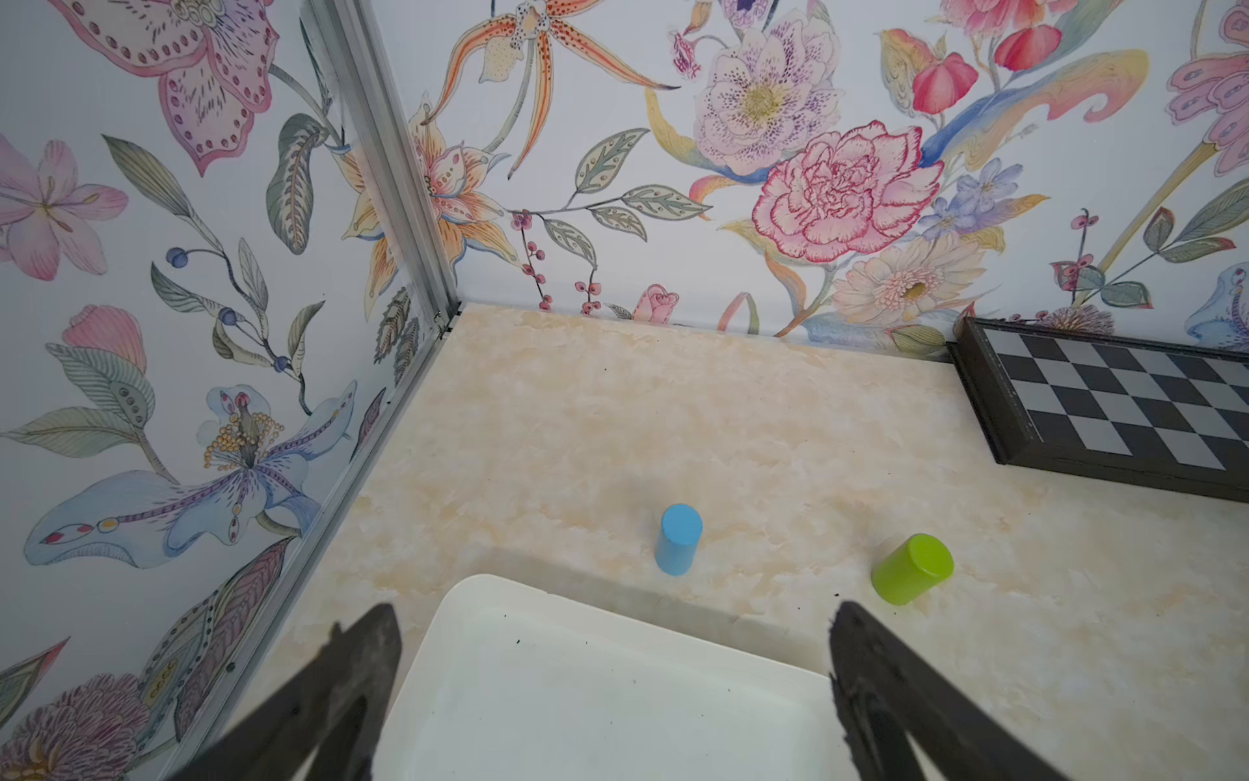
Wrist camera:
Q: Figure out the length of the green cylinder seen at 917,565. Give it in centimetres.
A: I'd say 5.9 centimeters.
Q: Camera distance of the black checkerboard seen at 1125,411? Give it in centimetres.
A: 40.9 centimeters from the camera.
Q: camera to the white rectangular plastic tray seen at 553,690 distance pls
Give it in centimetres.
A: Roughly 29.4 centimeters from the viewpoint.
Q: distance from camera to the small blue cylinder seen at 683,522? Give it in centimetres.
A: Around 31.2 centimeters.
